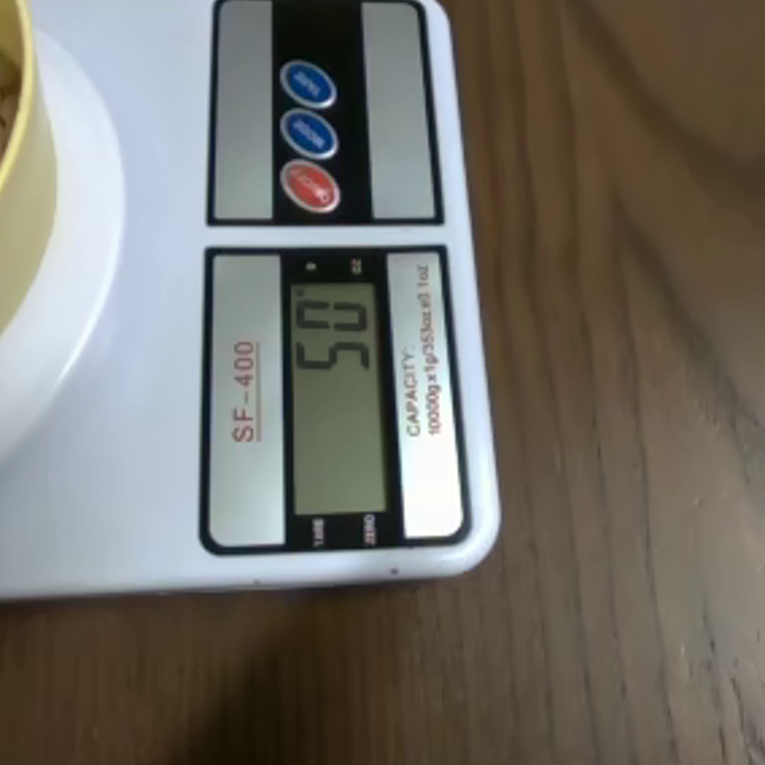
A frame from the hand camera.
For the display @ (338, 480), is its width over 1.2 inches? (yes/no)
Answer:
no
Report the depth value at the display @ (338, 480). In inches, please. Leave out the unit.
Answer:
7.3
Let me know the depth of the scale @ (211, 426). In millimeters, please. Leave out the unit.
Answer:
186
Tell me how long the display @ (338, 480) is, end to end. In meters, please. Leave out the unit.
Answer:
0.051
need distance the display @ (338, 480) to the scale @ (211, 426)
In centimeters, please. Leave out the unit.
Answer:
2.9
